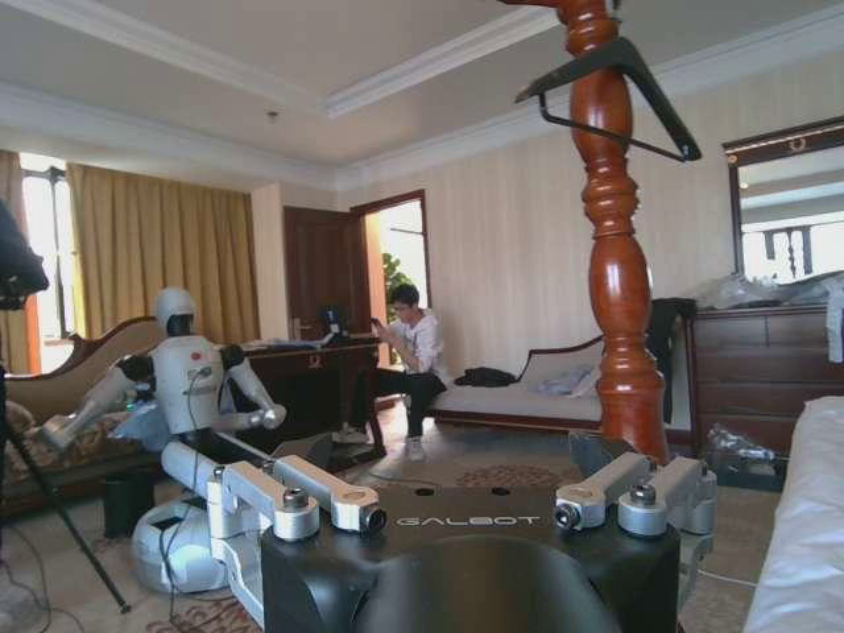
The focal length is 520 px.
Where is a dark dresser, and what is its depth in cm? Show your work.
Position in the image: (760, 361)
Edges: (768, 309), (768, 447)
Span in the image = 447 - 309 = 138 px
True span ~ 73.6 cm
Depth = focal length * true span / span in the image = 520 * 73.6 / 138 = 277.3 cm
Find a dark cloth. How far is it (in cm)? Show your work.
Position in the image: (479, 376)
Edges: (463, 375), (516, 379)
Span in the image = sqrt((516 - 463)**2 + (379 - 375)**2) = 53 px
True span ~ 41.8 cm
Depth = focal length * true span / span in the image = 520 * 41.8 / 53 = 410.1 cm
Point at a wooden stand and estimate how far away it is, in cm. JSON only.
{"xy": [631, 385], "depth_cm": 68.0}
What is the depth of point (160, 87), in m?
3.232
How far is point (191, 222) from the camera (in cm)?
474.5
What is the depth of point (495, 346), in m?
4.260
